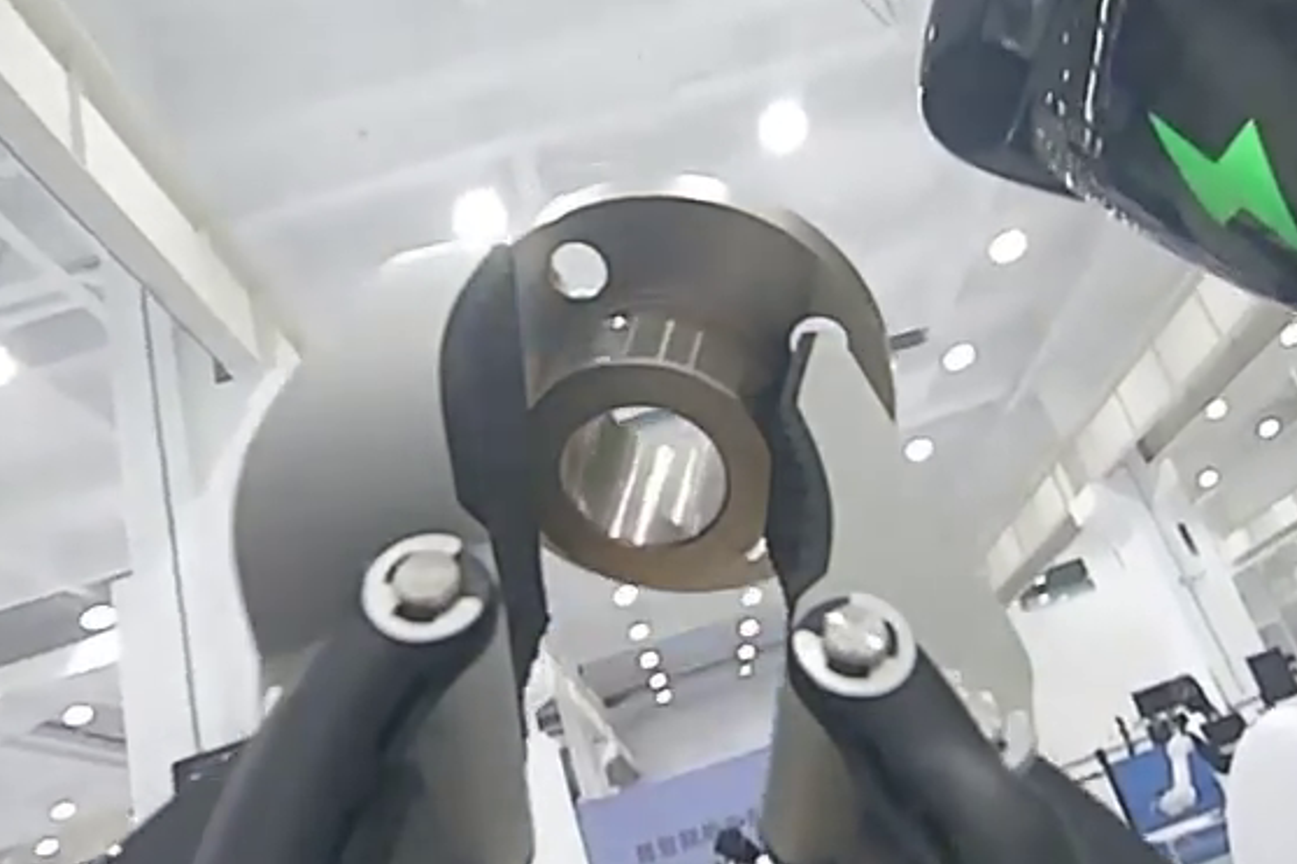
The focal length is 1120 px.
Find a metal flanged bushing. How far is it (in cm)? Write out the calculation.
Location: (660, 313)
Opposite edges: (691, 197), (725, 587)
Size in the image = sqrt((725 - 691)^2 + (587 - 197)^2) = 391 px
True size: about 4.8 cm
Distance = focal length * true size / size in the image = 1120 * 4.8 / 391 = 13.7 cm
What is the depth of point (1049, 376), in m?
8.48
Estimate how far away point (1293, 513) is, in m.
7.82
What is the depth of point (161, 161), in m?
5.47
